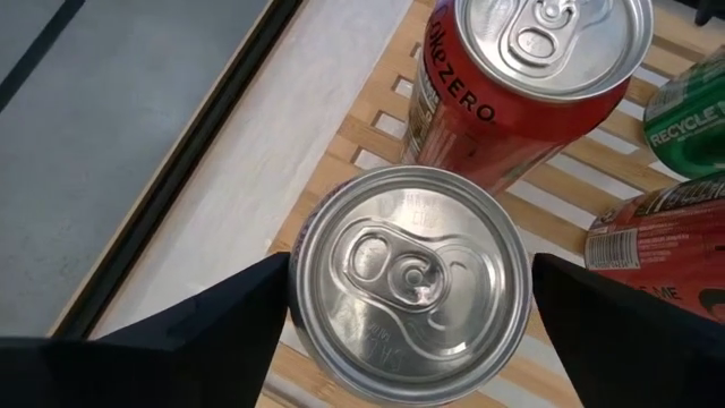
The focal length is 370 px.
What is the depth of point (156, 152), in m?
1.273
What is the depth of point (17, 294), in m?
1.166
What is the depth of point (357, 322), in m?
0.087
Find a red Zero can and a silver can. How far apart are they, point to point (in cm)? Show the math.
Red Zero can: at (529, 61), depth: about 9.7 cm
Silver can: at (411, 278), depth: about 9.0 cm
Gap across the image: about 6.5 cm
Depth gap = 9.7 - 9.0 = 0.7 cm
Distance = sqrt(gap across the image^2 + depth gap^2) = sqrt(6.5^2 + 0.7^2) = 6.5 cm
